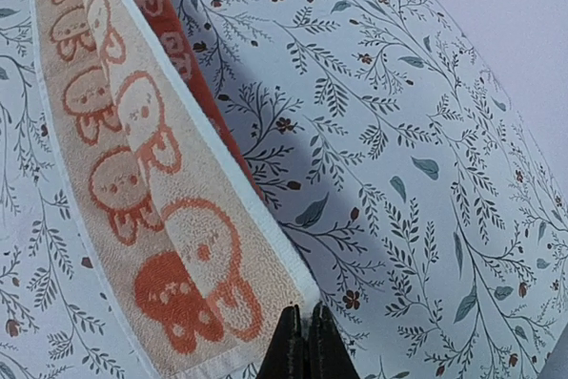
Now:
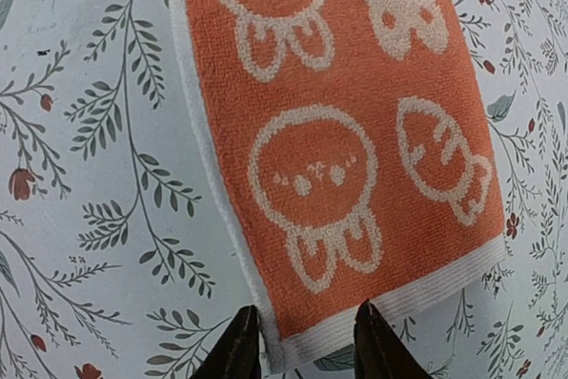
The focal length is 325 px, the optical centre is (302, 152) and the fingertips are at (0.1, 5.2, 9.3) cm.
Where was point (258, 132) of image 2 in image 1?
[131, 272]
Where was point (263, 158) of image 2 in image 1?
[136, 287]
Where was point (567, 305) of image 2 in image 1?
[471, 338]
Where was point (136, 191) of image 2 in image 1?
[72, 324]
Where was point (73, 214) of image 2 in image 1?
[43, 341]
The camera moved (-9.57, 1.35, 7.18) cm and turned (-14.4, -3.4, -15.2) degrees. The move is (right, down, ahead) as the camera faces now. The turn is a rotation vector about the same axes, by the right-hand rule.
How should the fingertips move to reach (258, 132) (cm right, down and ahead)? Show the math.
Match in image 1: (131, 272)
Lens distortion: too large to triangulate
Depth by eye ≈ 11.0 cm
Right of the camera = (x - centre x) · depth / focal length = (258 - 302) · 11.0 / 325 = -1.5 cm
Down from the camera = (y - centre y) · depth / focal length = (132 - 152) · 11.0 / 325 = -0.7 cm
Offset = (right, down, depth) - fingertips = (-1.5, -0.7, 11.0) - (0.1, 5.2, 9.3) = (-1.6, -5.9, 1.7) cm
Between the fingers? no
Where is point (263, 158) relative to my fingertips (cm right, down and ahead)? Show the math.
Match in image 1: (136, 287)
Lens distortion: too large to triangulate
Depth by eye ≈ 11.0 cm
Right of the camera = (x - centre x) · depth / focal length = (263 - 302) · 11.0 / 325 = -1.3 cm
Down from the camera = (y - centre y) · depth / focal length = (158 - 152) · 11.0 / 325 = 0.2 cm
Offset = (right, down, depth) - fingertips = (-1.3, 0.2, 11.0) - (0.1, 5.2, 9.3) = (-1.4, -5.0, 1.7) cm
Between the fingers? no
